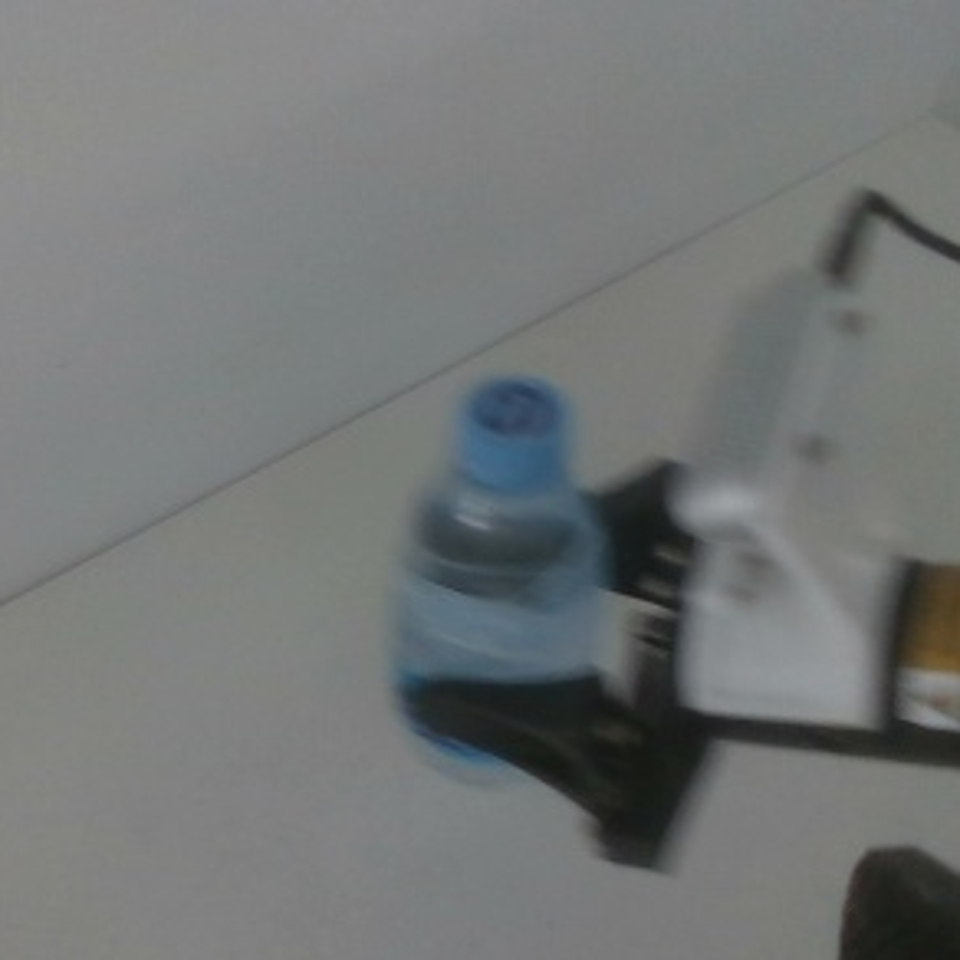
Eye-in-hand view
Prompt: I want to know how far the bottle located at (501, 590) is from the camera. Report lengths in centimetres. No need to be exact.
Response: 41

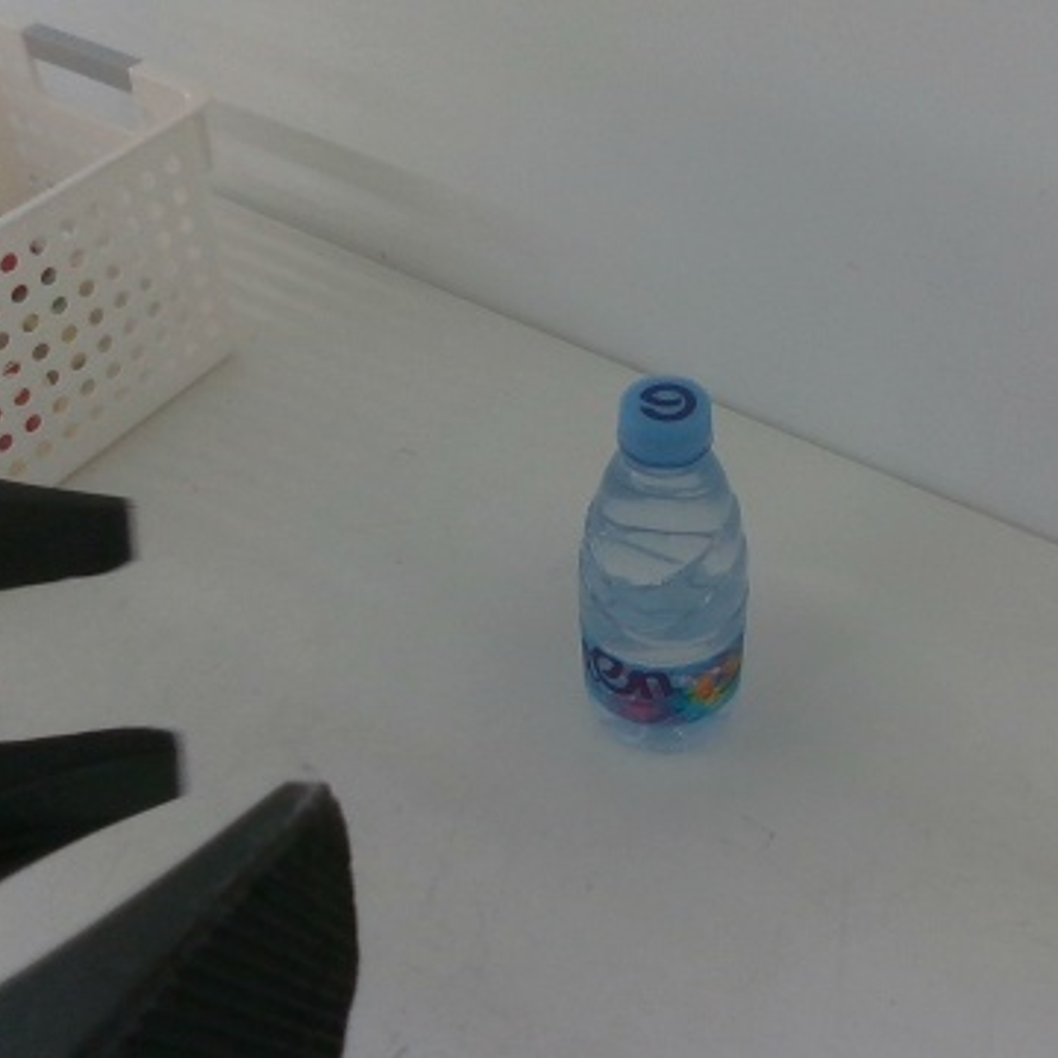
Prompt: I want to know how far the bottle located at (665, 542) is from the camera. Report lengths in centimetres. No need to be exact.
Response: 47

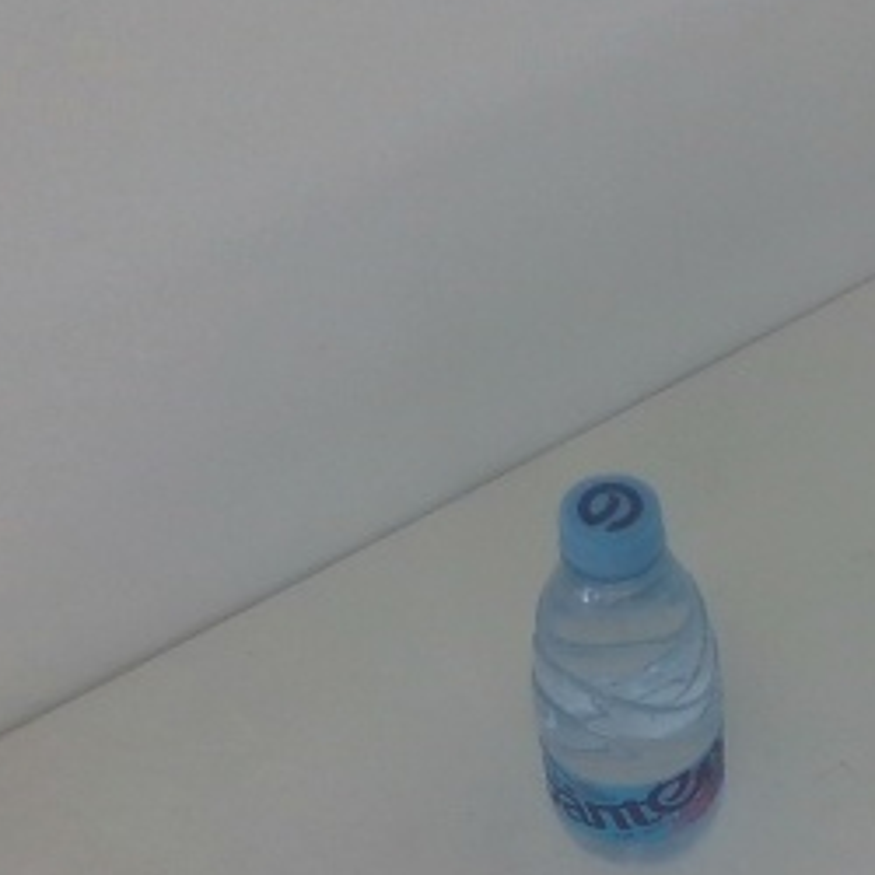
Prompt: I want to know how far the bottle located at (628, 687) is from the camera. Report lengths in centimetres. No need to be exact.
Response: 50

